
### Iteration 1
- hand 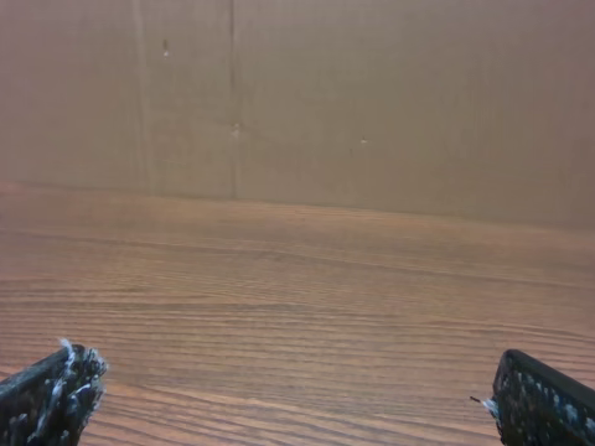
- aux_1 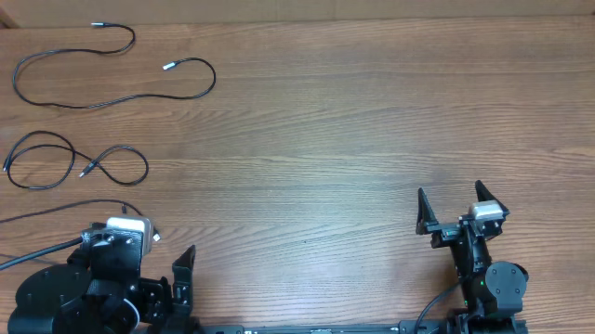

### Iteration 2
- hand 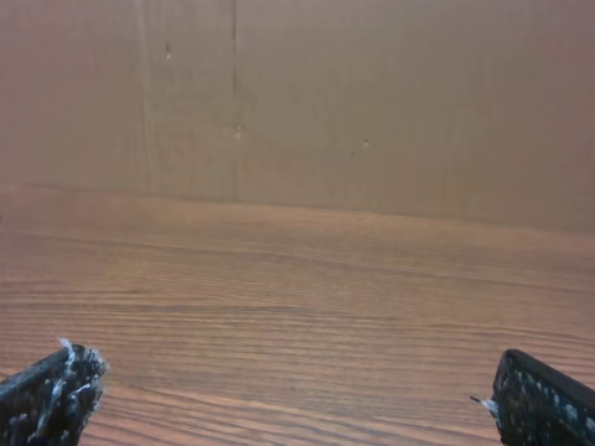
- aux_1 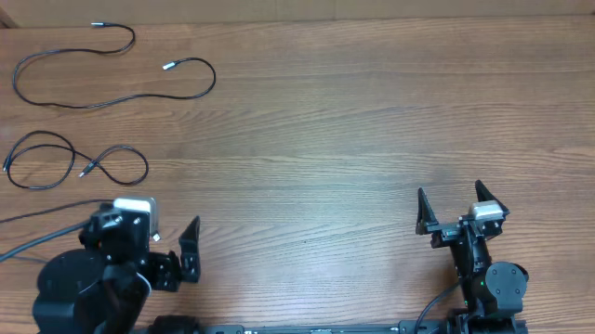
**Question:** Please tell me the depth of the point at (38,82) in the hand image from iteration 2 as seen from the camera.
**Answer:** The depth of the point at (38,82) in the hand image from iteration 2 is 619 mm.

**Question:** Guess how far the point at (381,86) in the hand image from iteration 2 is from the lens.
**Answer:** The camera sees the point at (381,86) in the hand image from iteration 2 at a depth of 554 mm.

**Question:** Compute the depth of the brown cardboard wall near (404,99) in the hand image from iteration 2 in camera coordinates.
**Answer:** The z-distance from the camera to the brown cardboard wall near (404,99) in the hand image from iteration 2 is 557 mm.

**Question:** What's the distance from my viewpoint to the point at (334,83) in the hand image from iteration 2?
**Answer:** Seen from the camera, the point at (334,83) in the hand image from iteration 2 lies at a depth of 561 mm.

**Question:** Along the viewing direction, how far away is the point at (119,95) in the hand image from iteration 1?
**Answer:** The depth of the point at (119,95) in the hand image from iteration 1 is 609 mm.

